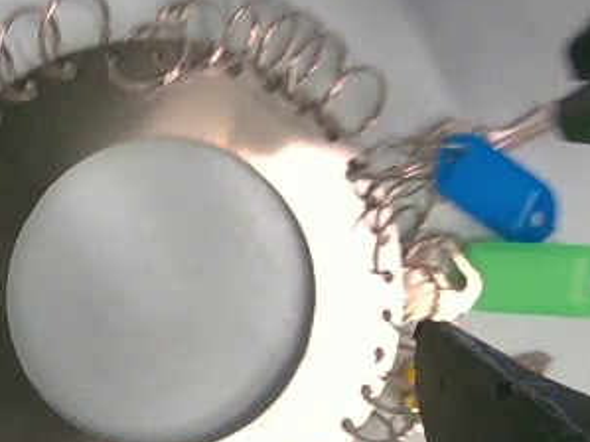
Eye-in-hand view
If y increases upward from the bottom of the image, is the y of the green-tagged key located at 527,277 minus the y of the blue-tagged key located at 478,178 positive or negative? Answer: negative
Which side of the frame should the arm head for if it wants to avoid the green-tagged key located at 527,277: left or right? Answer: left
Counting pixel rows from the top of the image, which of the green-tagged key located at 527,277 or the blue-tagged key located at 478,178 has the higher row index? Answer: the green-tagged key
